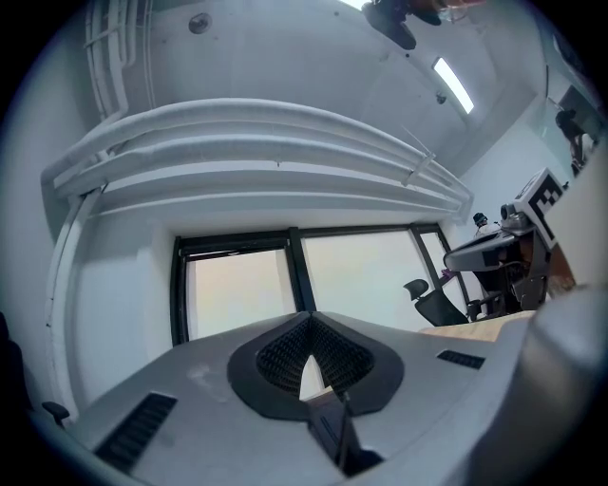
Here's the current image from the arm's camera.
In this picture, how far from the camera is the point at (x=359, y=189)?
1.226 m
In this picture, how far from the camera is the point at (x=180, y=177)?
0.687 m
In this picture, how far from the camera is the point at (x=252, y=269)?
1.014 m
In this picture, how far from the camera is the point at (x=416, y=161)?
0.967 m
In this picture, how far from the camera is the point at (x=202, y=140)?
0.554 m
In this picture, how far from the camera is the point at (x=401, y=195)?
1.412 m
